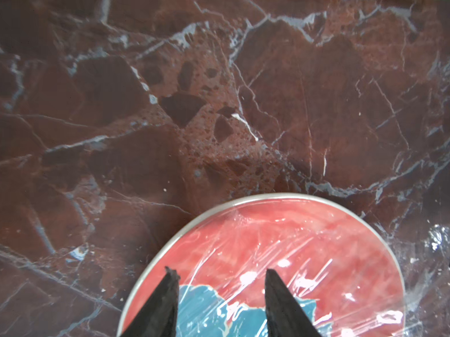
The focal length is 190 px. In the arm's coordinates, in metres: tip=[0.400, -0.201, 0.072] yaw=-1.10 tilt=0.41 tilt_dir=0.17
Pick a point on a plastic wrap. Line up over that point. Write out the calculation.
Plastic wrap: pixel (368, 297)
Where the gripper would land: (214, 242)
Gap right in the image ≈ 0.128 m
Gap up in the image ≈ -0.053 m
Image right, in the arm's axes = (cos(yaw), sin(yaw)) = (cos(-1.10), sin(-1.10)) = (0.454, -0.891)
Image up, in the arm's axes = (-sin(yaw), cos(yaw)) = (0.891, 0.454)
Move = gap right × image right + gap up × image up = 0.128 × (0.454, -0.891) + (-0.053) × (0.891, 0.454) = (0.011, -0.138) m
New position = tip + move = (0.400, -0.201) + (0.011, -0.138) = (0.411, -0.339) m
Distance to move = √(0.011² + (-0.138)²) = 0.138 m
Lined up before moving (within 0.02 m)? 0.138 ≥ 0.02, so no
